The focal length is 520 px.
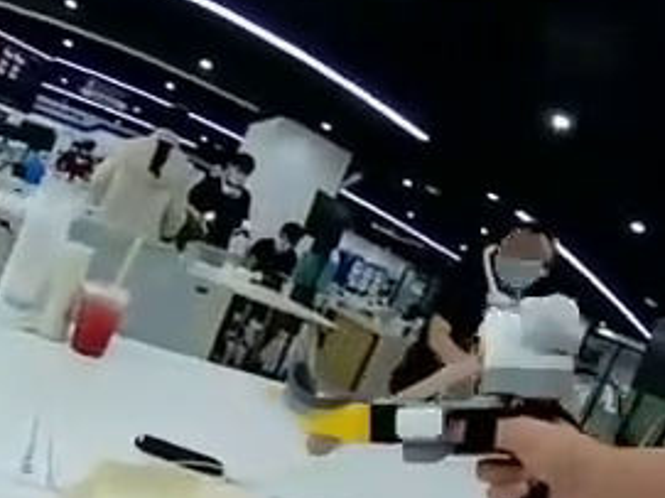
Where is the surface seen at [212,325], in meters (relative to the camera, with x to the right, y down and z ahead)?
(-0.703, 0.429, 2.949)

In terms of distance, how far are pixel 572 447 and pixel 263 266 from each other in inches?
161.63

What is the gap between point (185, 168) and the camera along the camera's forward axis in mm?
2525

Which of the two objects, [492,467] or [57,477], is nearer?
[492,467]

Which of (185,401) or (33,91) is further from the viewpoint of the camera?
(33,91)

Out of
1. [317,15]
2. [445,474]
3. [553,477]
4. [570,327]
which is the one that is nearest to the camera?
[553,477]

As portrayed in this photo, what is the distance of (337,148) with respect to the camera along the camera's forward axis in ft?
19.791

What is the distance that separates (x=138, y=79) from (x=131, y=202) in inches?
173.81

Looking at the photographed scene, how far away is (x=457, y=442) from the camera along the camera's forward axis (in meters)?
0.318

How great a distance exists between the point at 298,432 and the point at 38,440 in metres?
0.525

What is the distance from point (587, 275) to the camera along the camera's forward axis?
535.3cm

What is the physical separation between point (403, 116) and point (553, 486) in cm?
443.1

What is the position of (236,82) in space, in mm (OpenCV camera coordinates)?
(-1102, -2007, 5847)

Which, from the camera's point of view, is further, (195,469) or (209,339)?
(209,339)

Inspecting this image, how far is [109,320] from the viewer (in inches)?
33.18

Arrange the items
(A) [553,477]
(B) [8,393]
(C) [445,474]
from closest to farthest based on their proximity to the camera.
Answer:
1. (A) [553,477]
2. (B) [8,393]
3. (C) [445,474]

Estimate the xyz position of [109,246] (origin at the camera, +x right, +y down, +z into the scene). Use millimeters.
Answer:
(-807, -39, 1771)

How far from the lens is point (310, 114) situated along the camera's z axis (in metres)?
5.982

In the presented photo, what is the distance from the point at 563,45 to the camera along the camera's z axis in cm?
284.6

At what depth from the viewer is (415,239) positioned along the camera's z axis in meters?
5.926

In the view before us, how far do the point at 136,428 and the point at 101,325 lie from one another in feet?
0.864

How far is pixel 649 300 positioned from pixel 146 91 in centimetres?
660.6

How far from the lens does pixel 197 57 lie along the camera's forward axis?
18.245ft
